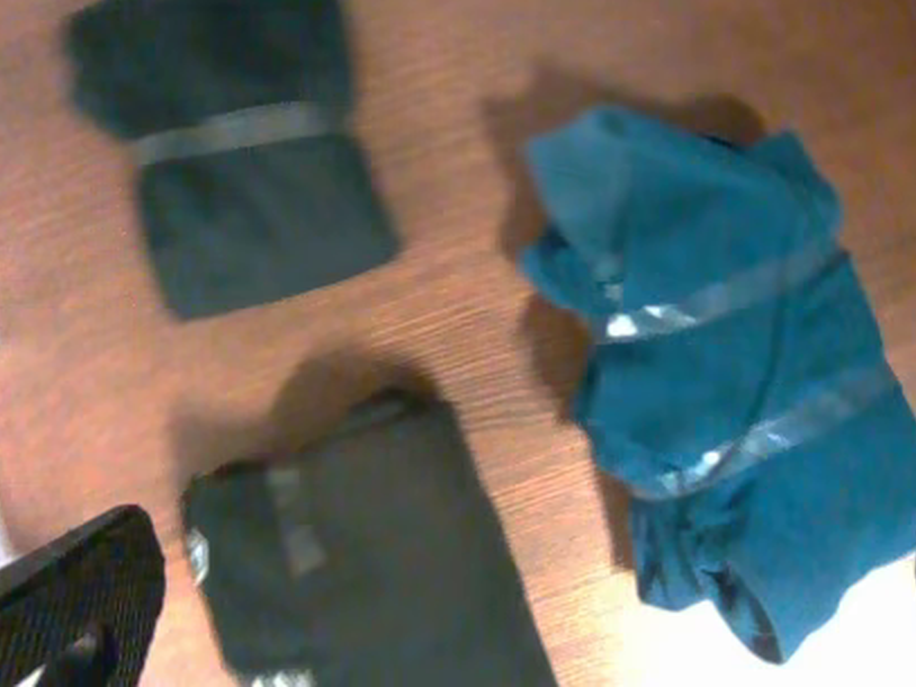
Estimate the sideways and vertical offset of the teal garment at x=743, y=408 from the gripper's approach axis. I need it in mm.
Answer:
Right: 93 millimeters, down: 98 millimeters.
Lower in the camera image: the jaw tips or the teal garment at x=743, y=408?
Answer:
The jaw tips.
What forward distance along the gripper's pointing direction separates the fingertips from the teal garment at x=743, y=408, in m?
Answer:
About 0.173 meters.
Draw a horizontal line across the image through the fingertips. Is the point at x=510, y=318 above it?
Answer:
Yes.
